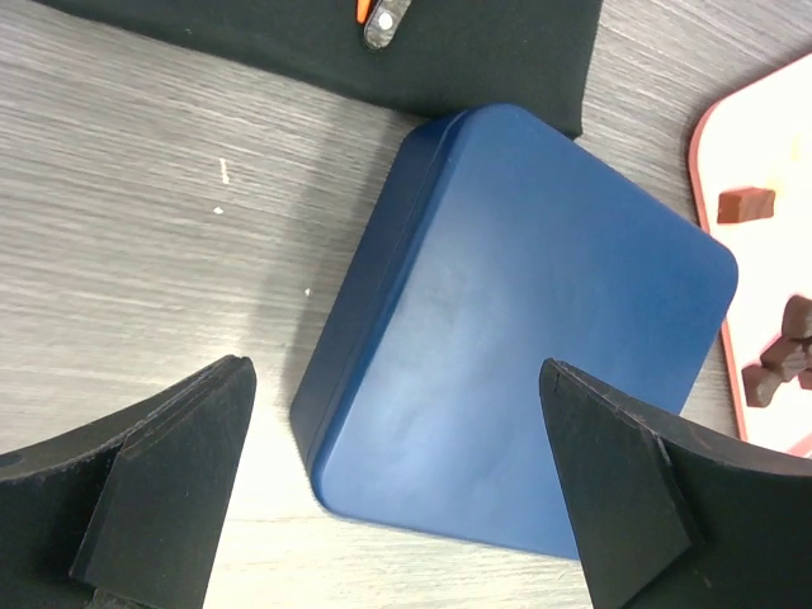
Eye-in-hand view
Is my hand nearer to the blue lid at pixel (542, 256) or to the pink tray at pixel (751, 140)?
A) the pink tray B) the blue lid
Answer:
B
